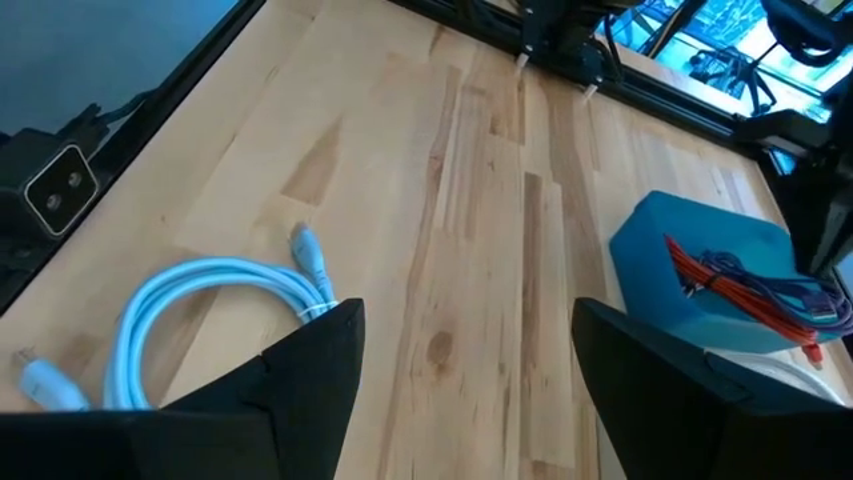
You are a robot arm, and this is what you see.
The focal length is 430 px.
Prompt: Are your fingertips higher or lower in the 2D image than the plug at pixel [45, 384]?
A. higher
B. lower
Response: A.

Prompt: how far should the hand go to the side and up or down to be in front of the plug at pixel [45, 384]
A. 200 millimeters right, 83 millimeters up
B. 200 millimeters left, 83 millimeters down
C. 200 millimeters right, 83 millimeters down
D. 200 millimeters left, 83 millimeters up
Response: B.

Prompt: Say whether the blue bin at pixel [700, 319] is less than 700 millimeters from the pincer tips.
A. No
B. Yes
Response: B.

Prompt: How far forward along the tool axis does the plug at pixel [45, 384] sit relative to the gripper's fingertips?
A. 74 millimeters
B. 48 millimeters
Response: A.

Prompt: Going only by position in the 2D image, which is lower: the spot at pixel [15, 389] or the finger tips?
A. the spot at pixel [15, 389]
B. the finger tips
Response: A.

